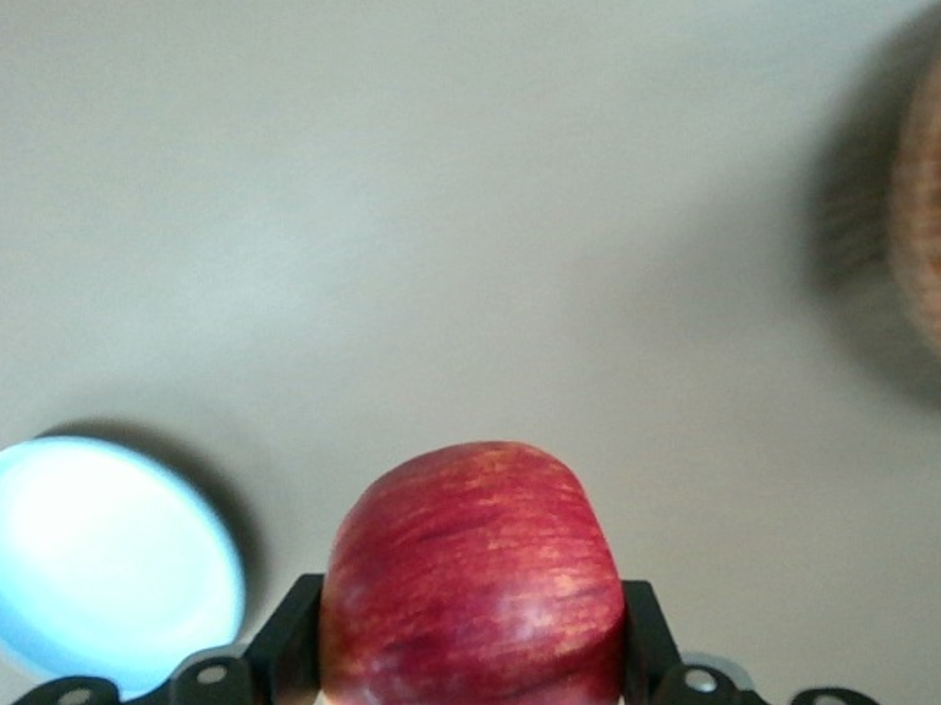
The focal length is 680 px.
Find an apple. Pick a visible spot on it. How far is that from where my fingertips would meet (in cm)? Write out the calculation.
Where the fingertips would meet: at (474, 632), depth: about 16.4 cm
Apple: at (474, 603), depth: about 12.0 cm
Ahead = object depth - fingertip depth = 12.0 - 16.4 = -4.4 cm
Right of the fingertips: about 0.3 cm
Down from the fingertips: about -2.2 cm
Total distance = sqrt(ahead^2 + right^2 + down^2) = sqrt((-4.4)^2 + 0.3^2 + (-2.2)^2) = 4.9 cm
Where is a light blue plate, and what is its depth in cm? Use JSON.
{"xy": [95, 565], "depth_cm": 46.6}
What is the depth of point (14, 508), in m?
0.452
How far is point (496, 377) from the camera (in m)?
0.417
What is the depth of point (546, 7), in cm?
35.3
